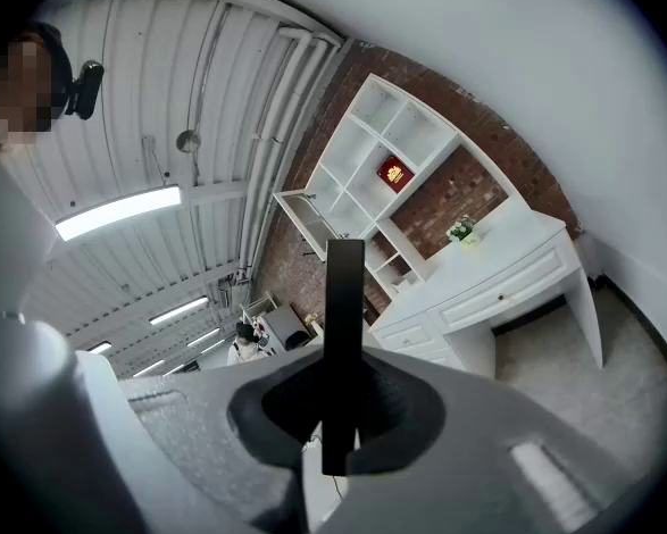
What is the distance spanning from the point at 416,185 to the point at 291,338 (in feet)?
9.054

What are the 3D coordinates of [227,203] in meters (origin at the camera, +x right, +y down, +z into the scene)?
(-1.552, -0.919, 2.212)

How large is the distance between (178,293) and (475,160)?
4453 mm

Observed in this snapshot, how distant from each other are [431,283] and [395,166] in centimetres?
83.4

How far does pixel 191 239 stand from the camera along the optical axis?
2.235 meters

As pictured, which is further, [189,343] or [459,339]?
[189,343]

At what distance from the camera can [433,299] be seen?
2.417ft

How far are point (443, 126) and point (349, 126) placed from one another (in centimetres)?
66.0

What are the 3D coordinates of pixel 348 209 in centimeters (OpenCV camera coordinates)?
(13.3, -52.1, 150.5)

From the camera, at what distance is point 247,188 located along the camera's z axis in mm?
2030

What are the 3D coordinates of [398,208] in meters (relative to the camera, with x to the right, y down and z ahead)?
(0.500, -0.453, 1.238)

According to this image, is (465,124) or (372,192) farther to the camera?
(372,192)

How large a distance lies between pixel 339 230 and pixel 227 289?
3.664 meters

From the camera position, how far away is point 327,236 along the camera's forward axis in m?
1.273

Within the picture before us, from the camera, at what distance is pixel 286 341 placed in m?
2.692

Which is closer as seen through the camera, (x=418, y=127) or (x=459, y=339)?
(x=459, y=339)

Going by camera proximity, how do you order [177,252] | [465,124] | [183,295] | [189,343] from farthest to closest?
[189,343]
[183,295]
[177,252]
[465,124]

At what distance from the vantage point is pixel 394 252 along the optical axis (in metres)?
1.454

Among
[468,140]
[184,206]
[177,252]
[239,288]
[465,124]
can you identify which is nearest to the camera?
[468,140]

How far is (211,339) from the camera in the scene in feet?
16.334

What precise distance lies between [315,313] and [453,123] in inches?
108.50

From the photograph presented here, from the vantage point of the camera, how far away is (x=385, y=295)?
5.548 ft

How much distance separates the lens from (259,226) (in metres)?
2.497
